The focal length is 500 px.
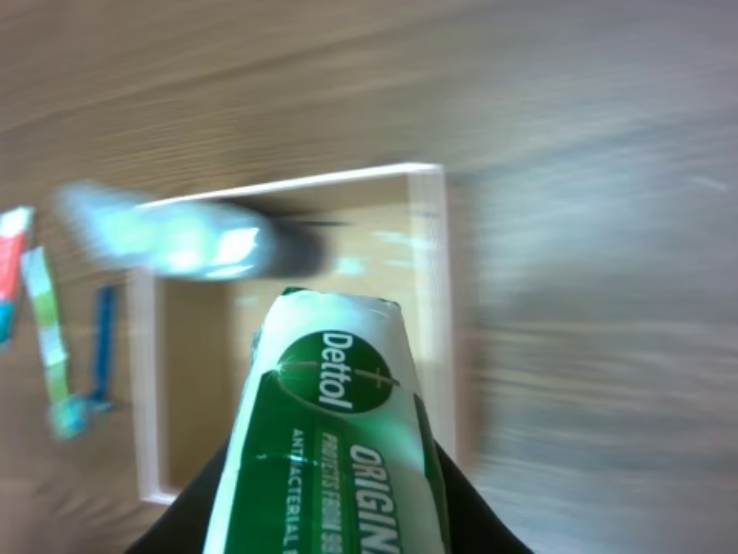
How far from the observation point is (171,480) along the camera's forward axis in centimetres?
30.9

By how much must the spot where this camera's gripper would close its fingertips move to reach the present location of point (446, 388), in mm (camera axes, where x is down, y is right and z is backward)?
(40, 59, -243)

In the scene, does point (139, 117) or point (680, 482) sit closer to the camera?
point (680, 482)

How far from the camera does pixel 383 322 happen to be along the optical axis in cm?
9.9

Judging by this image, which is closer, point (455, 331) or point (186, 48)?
point (455, 331)

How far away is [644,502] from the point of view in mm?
306

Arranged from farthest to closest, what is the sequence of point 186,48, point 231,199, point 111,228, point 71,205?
point 71,205 > point 186,48 > point 231,199 > point 111,228

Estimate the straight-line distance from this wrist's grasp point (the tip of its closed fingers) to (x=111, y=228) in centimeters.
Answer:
18.7

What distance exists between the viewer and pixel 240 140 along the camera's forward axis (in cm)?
40.1

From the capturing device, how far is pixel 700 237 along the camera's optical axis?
299mm

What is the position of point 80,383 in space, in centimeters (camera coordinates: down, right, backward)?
(10.3, -27.8, -45.7)

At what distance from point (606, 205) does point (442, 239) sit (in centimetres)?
10.1

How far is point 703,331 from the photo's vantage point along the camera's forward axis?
0.298 m

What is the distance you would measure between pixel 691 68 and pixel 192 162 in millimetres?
357

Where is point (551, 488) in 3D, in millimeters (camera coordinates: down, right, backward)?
(133, 114, -323)

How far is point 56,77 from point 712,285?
578 mm

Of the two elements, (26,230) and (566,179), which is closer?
(566,179)

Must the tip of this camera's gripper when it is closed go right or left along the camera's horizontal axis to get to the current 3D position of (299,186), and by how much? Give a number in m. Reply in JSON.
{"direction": "left", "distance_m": 0.030}

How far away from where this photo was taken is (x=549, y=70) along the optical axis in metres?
0.326

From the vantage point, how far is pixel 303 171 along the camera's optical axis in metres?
0.382

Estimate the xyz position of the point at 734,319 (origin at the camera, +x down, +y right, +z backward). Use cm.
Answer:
(2.3, 20.3, -29.4)

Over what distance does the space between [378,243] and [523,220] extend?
9.8 centimetres

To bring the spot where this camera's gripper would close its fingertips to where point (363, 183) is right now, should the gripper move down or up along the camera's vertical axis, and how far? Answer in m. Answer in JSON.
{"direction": "up", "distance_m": 0.086}

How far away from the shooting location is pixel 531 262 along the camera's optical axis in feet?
1.077

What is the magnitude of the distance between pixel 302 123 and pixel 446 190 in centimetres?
12.6

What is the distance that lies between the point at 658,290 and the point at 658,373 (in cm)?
4.9

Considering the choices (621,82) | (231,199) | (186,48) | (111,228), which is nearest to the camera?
(111,228)
